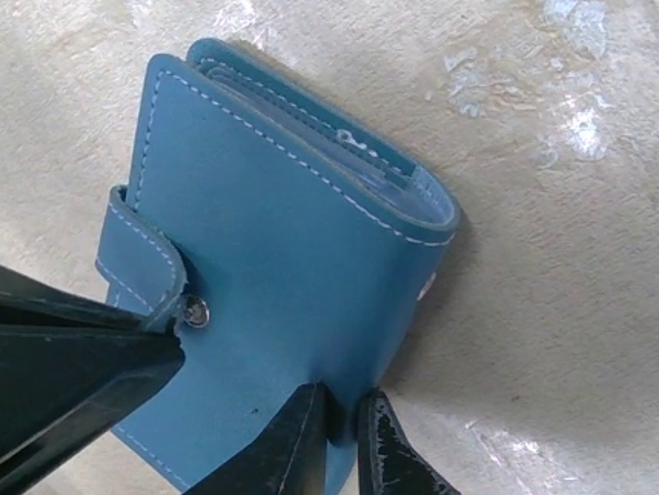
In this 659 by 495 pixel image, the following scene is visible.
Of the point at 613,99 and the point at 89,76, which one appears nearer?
the point at 613,99

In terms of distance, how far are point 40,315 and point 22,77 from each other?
3.75 inches

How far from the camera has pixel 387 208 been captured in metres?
0.126

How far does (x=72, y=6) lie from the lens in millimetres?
173

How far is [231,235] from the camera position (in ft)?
0.478

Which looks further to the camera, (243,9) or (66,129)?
(66,129)

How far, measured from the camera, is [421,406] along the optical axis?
0.152 metres

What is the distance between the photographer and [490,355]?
14.2 centimetres

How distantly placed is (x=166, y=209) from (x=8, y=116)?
71 millimetres

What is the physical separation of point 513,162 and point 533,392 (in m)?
0.050

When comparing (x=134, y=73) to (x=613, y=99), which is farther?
(x=134, y=73)

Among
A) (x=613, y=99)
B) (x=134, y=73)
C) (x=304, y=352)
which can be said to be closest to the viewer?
(x=613, y=99)

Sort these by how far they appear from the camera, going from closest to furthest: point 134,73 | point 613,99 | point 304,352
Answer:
point 613,99 → point 304,352 → point 134,73

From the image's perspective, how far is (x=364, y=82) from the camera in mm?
142

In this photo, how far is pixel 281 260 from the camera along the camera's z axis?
0.140m

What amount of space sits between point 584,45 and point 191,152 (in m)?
0.082

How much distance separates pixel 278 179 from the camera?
13.6cm

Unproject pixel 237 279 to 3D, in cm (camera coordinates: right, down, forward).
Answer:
(-2.0, 0.7, 14.8)

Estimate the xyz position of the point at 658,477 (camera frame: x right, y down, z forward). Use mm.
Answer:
(69, 48, 130)

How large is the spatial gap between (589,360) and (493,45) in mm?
66

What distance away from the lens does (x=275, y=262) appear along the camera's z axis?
0.142 meters

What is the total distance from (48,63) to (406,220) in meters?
0.112

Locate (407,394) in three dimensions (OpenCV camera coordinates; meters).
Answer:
(0.019, 0.035, 0.153)
